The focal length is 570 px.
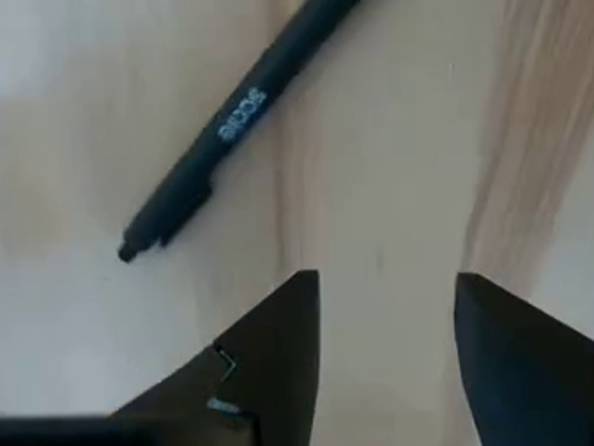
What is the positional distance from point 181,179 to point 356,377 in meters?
0.10

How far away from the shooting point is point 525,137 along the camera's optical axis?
15.4cm

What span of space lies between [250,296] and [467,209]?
0.285 ft

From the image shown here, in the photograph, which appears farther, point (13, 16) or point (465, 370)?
point (13, 16)

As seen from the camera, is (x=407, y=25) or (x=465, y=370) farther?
(x=407, y=25)

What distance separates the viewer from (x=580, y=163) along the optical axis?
6.01 inches

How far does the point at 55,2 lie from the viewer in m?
0.18

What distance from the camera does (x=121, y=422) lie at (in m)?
0.04

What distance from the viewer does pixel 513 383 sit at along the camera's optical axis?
0.08 meters

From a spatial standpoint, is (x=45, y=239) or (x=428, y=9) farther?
(x=45, y=239)

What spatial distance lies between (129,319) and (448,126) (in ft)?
0.50

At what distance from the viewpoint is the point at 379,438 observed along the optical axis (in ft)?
0.74

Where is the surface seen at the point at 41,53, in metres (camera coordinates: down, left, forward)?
(-0.056, 0.085, 0.194)

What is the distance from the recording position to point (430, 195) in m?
0.17

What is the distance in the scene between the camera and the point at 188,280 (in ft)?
0.72

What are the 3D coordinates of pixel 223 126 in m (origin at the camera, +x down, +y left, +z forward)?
(-0.029, 0.022, 0.172)

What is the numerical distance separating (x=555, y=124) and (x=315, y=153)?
70 millimetres

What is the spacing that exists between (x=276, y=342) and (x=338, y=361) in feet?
0.47

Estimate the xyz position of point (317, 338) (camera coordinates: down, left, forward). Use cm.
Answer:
(1.9, -0.4, 9.6)

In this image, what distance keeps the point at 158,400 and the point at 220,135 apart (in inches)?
4.73

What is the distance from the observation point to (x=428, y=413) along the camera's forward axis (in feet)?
0.70

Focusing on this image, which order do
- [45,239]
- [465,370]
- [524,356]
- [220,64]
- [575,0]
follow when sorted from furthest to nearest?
[45,239], [220,64], [575,0], [465,370], [524,356]

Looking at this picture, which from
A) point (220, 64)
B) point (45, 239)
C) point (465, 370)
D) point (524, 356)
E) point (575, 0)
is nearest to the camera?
point (524, 356)
